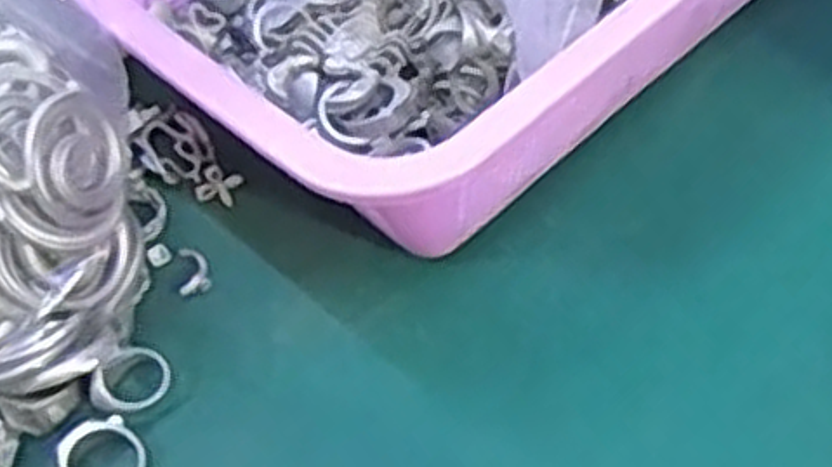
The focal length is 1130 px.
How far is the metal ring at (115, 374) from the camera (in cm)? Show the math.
Edges: (89, 380), (171, 380)
Real size: about 2.5 cm
Size in pixels = 171 - 89 = 82 px
Distance from the camera = focal length * real size / size in pixels = 1130 * 2.5 / 82 = 34.5 cm
